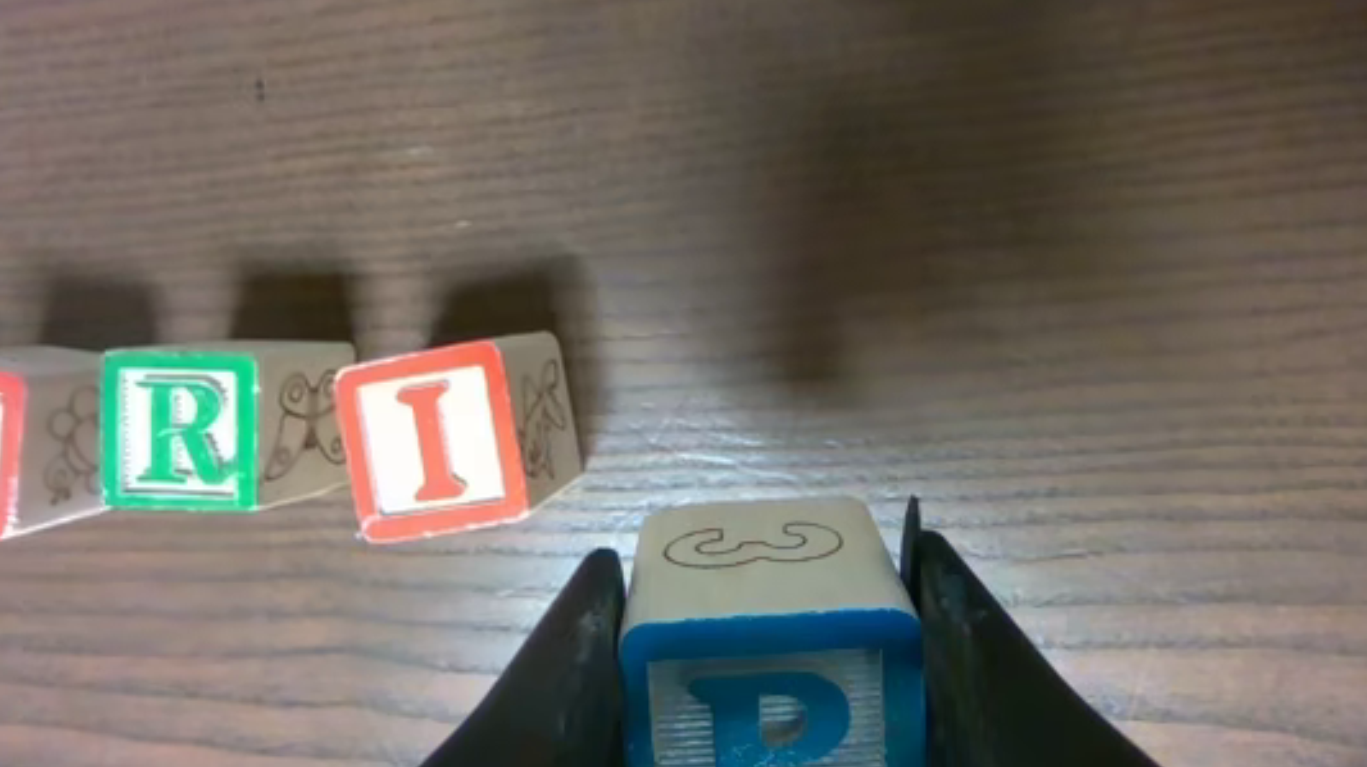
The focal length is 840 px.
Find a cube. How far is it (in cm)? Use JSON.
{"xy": [219, 409], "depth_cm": 14.3}
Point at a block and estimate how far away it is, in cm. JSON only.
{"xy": [770, 629], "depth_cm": 7.8}
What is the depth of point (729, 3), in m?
0.162
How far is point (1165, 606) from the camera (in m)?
0.155
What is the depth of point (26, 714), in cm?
18.2
